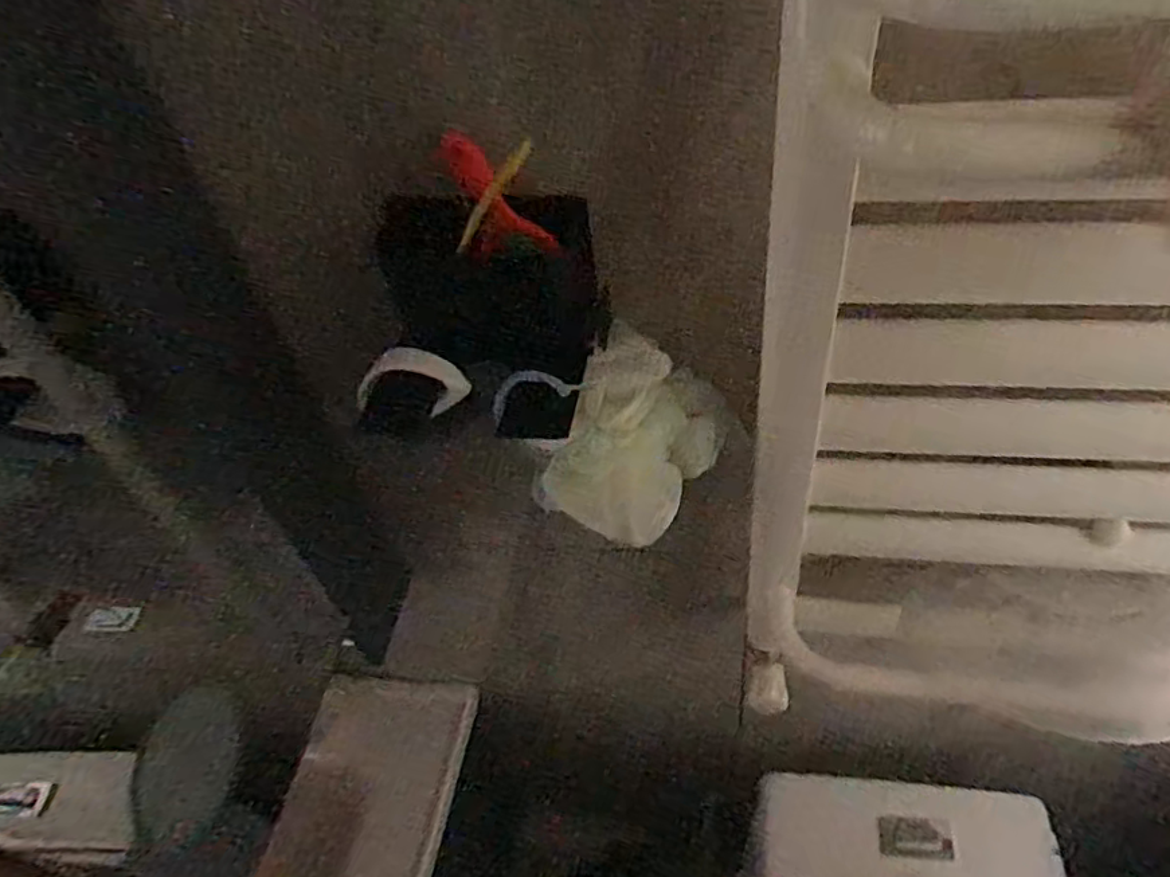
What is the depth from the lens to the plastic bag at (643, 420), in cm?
52.2
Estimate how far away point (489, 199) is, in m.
0.460
